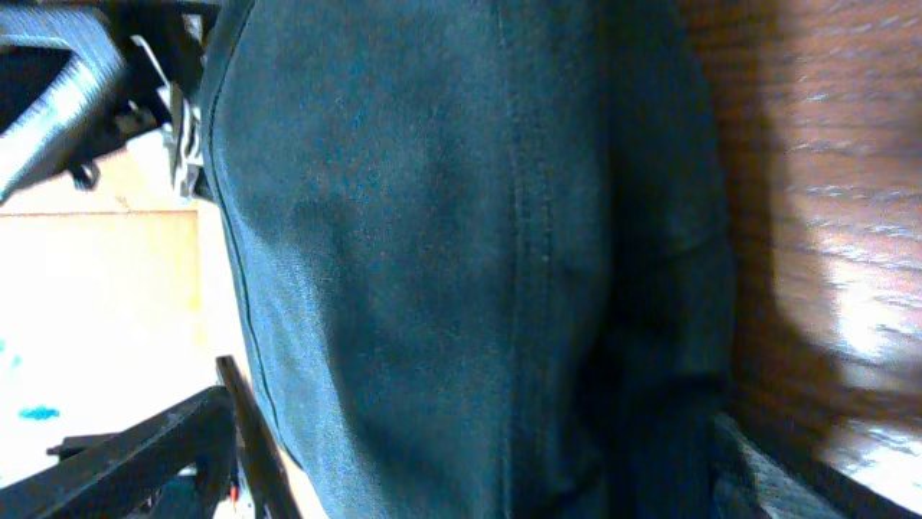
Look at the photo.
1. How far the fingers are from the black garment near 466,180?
~5.0 cm.
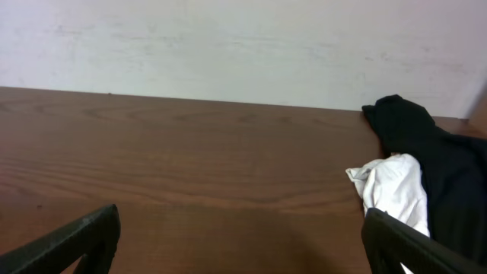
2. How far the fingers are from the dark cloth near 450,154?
~41.7 cm.
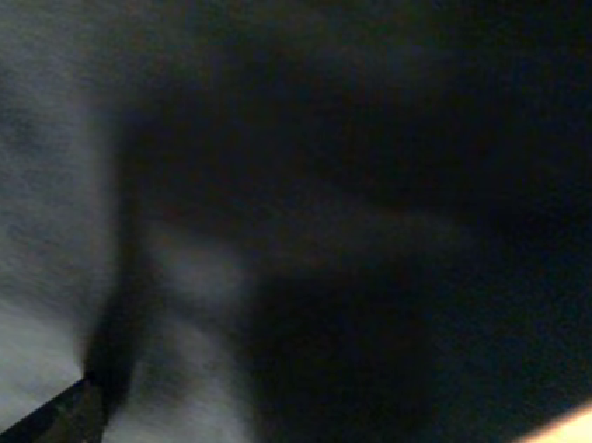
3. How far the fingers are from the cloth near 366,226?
~4.6 cm.
